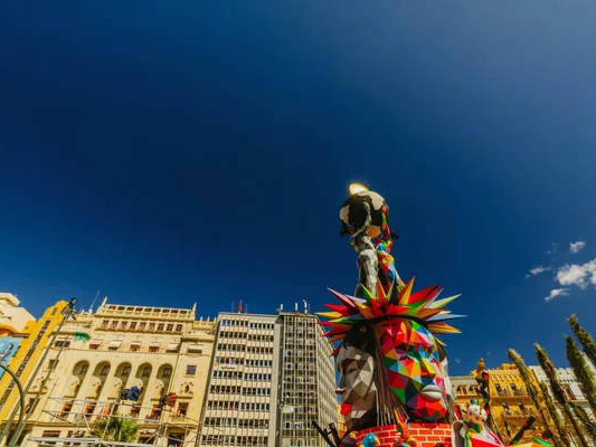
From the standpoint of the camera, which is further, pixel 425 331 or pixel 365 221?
pixel 365 221

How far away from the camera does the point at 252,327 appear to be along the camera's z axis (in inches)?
2300

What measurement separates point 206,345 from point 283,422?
15.3 m

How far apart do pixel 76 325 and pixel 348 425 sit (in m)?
50.6

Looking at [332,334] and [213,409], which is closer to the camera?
[332,334]

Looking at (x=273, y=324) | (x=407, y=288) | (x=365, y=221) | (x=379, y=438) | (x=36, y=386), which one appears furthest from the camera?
(x=273, y=324)

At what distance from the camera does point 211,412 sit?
158 ft

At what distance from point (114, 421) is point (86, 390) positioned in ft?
61.2

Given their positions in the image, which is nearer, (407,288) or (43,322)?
(407,288)

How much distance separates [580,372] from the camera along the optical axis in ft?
92.0

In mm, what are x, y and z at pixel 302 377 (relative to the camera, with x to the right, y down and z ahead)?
(762, 24075, 53632)

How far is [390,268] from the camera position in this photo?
1583cm

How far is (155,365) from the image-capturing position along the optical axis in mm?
45857

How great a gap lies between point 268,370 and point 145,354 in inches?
723

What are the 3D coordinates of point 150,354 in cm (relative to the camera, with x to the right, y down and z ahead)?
(-1979, 1777, 4676)

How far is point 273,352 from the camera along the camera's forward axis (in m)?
56.2

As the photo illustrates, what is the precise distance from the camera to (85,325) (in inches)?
2000

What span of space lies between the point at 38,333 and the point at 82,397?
12.9 m

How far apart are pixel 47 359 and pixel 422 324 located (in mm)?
51106

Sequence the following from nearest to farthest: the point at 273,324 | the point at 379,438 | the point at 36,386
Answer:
the point at 379,438, the point at 36,386, the point at 273,324

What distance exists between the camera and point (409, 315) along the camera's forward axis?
41.7ft

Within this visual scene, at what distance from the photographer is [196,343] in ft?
162

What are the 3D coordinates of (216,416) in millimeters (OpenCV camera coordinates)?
(-11223, 26766, 47830)
